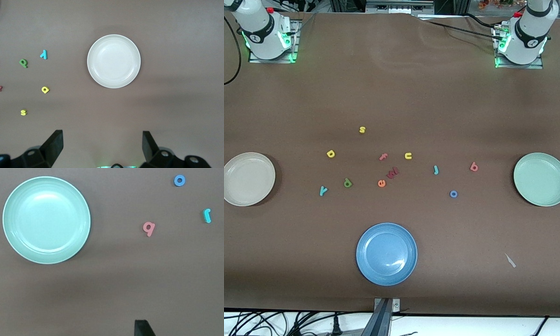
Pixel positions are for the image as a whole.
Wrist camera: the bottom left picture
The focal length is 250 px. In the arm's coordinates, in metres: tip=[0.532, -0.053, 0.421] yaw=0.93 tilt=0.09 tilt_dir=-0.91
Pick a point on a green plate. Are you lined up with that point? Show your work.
Green plate: pixel (46, 220)
Spot straight below the gripper: (76, 224)
Gap right in the picture ≈ -0.070 m
Gap up in the picture ≈ 0.012 m
Picture right, in the arm's axes = (cos(yaw), sin(yaw)) = (cos(0.93), sin(0.93)) = (0.598, 0.802)
Picture up, in the arm's axes = (-sin(yaw), cos(yaw)) = (-0.802, 0.598)
Move = gap right * picture right + gap up * picture up = -0.070 * (0.598, 0.802) + 0.012 * (-0.802, 0.598) = (-0.051, -0.049) m
Target = tip + move = (0.532, -0.053) + (-0.051, -0.049) = (0.481, -0.102) m
Length of the move = sqrt((-0.051)^2 + (-0.049)^2) = 0.071 m
Lined up (within 0.02 m)? 0.071 >= 0.02, so no
